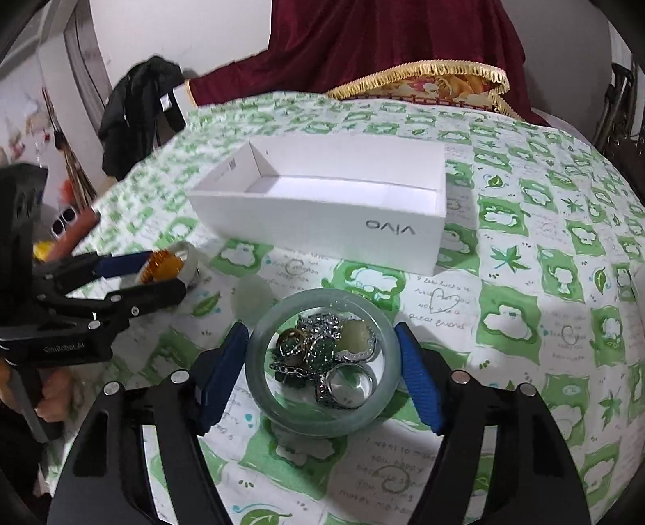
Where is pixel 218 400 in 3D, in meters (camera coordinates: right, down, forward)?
(-0.035, 0.046, 0.070)

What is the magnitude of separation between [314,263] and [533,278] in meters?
0.151

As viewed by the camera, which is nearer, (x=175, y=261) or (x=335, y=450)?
(x=335, y=450)

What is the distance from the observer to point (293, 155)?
22.2 centimetres

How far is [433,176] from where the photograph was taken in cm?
18.0

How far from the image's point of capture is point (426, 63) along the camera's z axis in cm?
29.3

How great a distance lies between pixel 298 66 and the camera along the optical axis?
371mm

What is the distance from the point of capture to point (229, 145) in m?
0.345

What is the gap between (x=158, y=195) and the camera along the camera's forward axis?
28.8cm

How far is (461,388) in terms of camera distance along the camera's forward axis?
0.206 feet

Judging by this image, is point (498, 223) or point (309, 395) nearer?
point (309, 395)

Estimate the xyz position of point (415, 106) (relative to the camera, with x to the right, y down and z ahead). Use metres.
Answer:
(0.154, -0.256, 0.337)

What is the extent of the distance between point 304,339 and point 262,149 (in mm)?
193

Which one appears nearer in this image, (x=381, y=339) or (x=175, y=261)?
(x=381, y=339)

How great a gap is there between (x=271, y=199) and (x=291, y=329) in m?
0.075

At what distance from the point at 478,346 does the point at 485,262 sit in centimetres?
6.0

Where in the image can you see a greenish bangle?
[321,423]

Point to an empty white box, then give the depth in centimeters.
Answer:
[321,224], 14.5 centimeters

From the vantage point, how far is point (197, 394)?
63 millimetres
